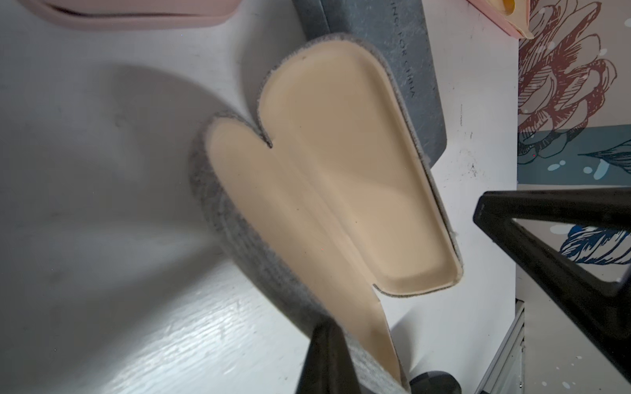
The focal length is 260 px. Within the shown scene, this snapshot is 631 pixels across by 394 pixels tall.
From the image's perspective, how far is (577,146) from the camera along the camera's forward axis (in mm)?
403

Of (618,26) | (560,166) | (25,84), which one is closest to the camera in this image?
(25,84)

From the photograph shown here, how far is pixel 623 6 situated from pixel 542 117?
0.154m

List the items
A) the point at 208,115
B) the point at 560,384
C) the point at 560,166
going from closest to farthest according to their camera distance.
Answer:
the point at 208,115
the point at 560,166
the point at 560,384

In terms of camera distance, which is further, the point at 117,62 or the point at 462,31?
the point at 462,31

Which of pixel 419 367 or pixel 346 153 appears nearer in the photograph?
pixel 346 153

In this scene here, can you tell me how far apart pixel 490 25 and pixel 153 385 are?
1.418 feet

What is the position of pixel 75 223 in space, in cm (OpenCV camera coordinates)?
(-7.6, 0.8, 8.7)

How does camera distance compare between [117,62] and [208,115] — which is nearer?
[117,62]

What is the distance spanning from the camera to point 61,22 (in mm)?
78

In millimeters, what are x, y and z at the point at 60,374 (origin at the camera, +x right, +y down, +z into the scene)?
(-80, 52, 89)

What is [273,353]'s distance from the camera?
0.461ft

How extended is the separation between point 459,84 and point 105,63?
28.6 centimetres

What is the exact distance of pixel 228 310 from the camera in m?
0.123

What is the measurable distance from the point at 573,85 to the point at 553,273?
466mm

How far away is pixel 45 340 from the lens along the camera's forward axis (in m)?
0.086

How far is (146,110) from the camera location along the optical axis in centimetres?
9.6

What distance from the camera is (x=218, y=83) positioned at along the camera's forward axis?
0.111m

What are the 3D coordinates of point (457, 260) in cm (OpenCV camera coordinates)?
(6.4, 2.7, 11.9)

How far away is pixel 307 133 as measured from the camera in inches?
4.21

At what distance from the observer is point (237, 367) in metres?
0.128

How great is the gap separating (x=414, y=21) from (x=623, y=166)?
0.462m
